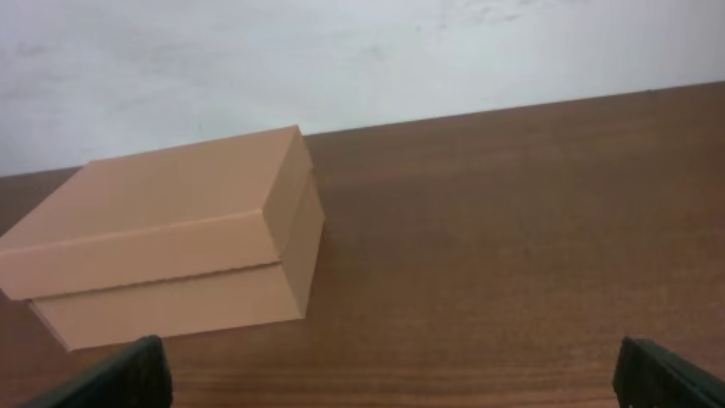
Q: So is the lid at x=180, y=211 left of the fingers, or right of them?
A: Going by the photo, left.
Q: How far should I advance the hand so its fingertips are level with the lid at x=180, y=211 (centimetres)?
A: Still 20.2 cm.
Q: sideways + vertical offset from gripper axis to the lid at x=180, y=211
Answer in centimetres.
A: Go 14.4 cm left and 7.0 cm down.
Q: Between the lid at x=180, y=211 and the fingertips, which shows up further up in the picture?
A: The lid at x=180, y=211 is further up in the picture.
